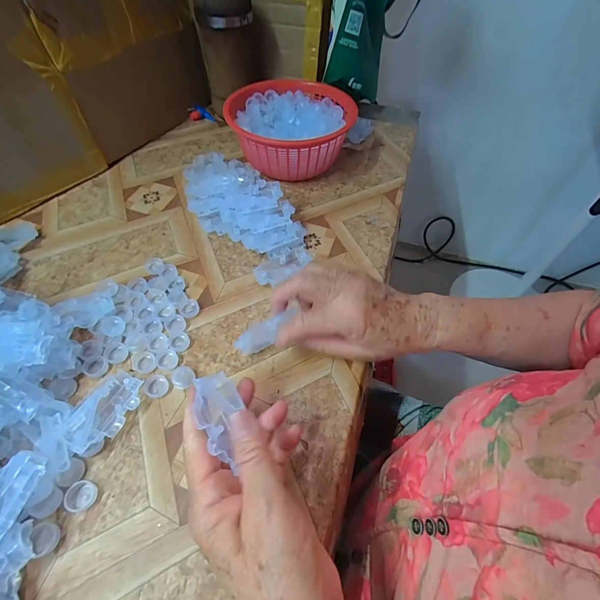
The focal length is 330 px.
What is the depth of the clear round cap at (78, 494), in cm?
24.9
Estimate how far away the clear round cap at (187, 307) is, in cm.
35.5
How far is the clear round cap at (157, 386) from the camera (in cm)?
30.3
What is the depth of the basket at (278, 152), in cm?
51.5
